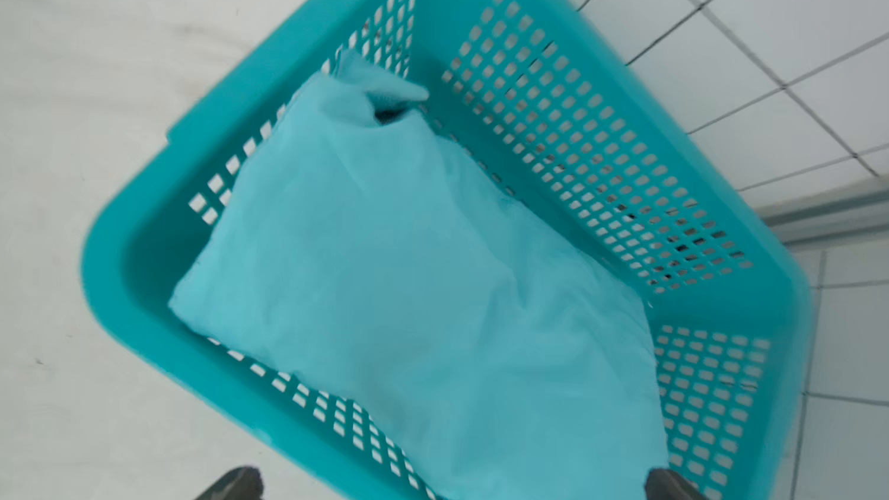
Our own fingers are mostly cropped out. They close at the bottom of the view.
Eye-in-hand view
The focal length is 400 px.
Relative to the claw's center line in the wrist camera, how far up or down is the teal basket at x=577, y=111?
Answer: Approximately 0.055 m up.
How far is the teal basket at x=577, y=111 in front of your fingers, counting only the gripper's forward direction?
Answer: 0.205 m.
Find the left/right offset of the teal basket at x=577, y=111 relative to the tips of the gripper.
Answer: 0.073 m to the right or so.
